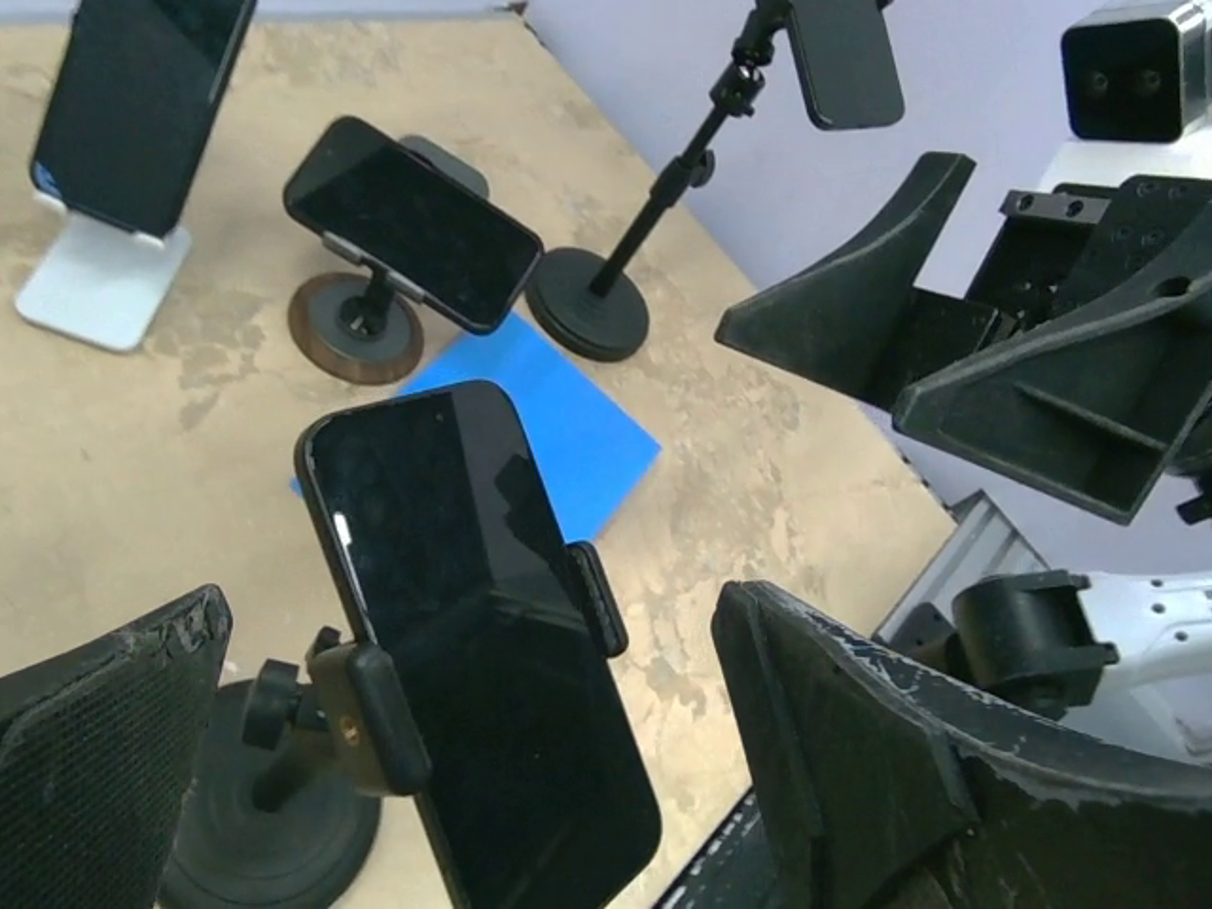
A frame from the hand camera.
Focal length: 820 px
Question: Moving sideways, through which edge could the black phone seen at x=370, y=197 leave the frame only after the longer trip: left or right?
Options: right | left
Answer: right

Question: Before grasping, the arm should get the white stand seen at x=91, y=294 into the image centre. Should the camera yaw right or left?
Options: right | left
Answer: left

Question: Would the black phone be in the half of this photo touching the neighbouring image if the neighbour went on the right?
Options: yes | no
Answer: no

